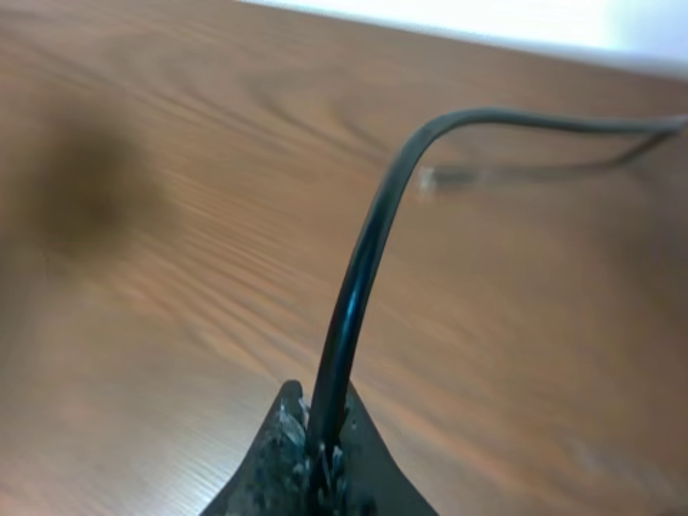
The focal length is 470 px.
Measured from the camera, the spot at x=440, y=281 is 14.5 in away.
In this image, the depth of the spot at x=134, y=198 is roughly 17.4 in.
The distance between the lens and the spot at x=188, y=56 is 19.1 in.
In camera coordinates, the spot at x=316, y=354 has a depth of 14.5 in.
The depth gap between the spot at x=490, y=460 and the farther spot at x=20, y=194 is 5.7 in.
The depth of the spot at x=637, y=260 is 13.8 in.
